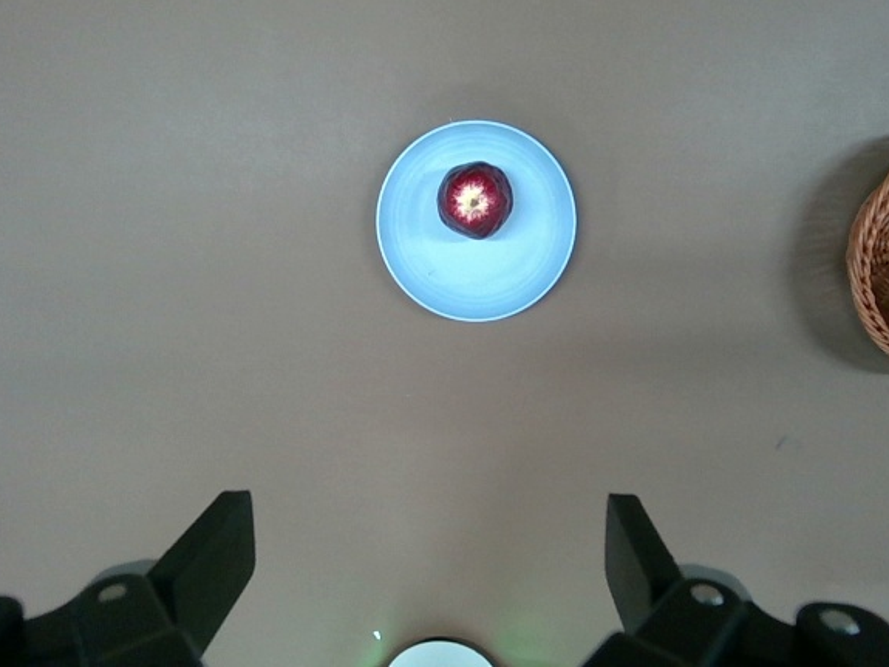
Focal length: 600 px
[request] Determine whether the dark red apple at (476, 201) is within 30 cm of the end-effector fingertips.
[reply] no
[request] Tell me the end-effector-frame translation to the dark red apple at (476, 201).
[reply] 1.8 cm right, 11.8 cm up, 38.1 cm forward
